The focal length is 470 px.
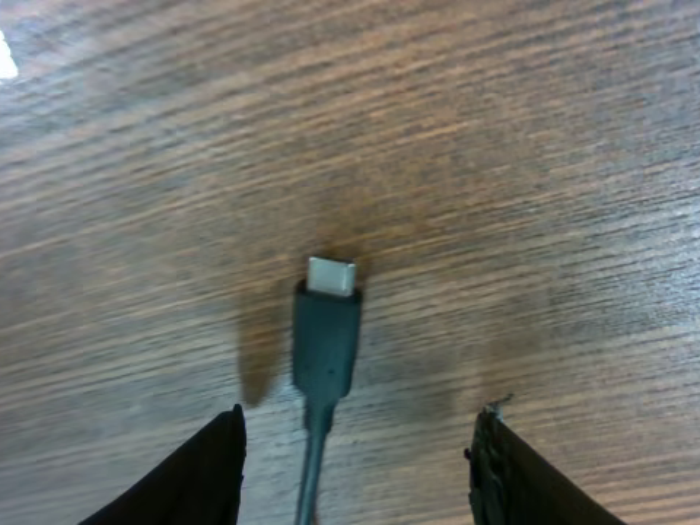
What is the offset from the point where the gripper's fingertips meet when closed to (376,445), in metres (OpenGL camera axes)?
(0.005, -0.007, -0.012)

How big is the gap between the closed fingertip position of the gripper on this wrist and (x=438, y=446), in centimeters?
2.3

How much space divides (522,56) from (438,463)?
87mm

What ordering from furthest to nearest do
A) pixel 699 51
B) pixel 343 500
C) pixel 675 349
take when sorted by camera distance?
pixel 343 500 > pixel 675 349 > pixel 699 51

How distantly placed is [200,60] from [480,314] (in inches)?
2.59

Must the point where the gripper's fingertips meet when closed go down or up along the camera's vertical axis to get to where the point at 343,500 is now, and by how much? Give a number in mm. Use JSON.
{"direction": "down", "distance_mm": 24}

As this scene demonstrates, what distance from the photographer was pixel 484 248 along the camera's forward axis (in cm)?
8.4

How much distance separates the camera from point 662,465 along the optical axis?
10.6 cm

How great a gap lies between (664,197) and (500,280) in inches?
1.20

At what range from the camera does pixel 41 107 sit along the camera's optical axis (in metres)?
0.077

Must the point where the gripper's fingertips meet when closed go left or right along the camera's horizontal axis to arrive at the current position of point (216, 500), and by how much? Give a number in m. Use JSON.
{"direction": "left", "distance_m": 0.024}

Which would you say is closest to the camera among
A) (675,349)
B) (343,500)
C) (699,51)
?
(699,51)

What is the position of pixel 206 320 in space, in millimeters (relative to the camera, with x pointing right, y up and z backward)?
(-28, -11, -94)

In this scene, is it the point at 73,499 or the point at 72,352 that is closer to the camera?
the point at 72,352

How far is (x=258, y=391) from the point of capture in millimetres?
102

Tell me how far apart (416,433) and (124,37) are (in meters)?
0.094

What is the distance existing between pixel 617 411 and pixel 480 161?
64 mm

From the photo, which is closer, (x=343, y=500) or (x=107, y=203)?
(x=107, y=203)

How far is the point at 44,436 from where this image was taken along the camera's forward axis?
4.35 inches

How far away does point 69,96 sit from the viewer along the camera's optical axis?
0.249 ft

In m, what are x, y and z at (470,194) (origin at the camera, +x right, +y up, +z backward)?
(0.021, 0.012, -0.080)

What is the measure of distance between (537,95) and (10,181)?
90 millimetres

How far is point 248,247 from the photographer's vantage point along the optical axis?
86 millimetres

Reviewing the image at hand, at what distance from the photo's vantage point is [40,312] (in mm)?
95

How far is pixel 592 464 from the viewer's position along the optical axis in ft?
0.351

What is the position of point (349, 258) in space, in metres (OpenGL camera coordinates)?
(0.000, 0.001, -0.086)

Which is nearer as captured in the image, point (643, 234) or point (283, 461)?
point (643, 234)
